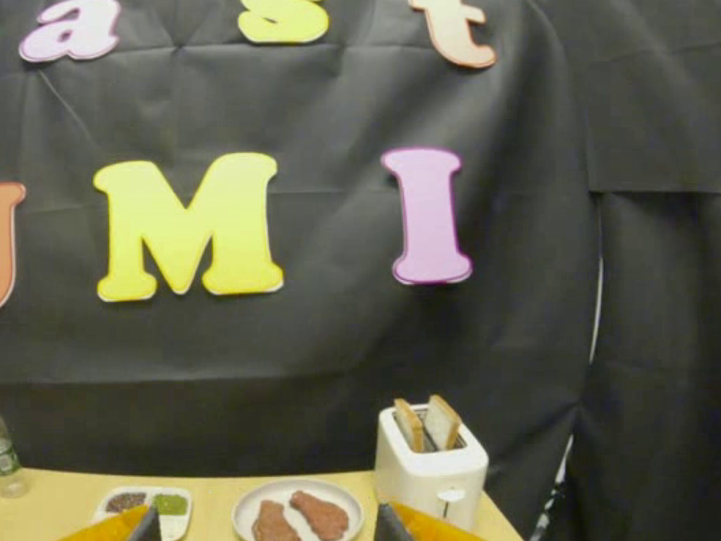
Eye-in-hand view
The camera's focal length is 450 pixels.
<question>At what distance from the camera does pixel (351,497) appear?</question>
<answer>24.2 inches.</answer>
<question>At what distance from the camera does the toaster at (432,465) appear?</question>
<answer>20.3 inches.</answer>
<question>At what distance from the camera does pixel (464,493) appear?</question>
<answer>19.7 inches.</answer>
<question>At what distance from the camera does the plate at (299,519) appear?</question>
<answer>22.5 inches.</answer>
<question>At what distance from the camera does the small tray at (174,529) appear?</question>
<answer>19.9 inches.</answer>
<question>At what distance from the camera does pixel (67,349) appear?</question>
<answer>27.7 inches.</answer>
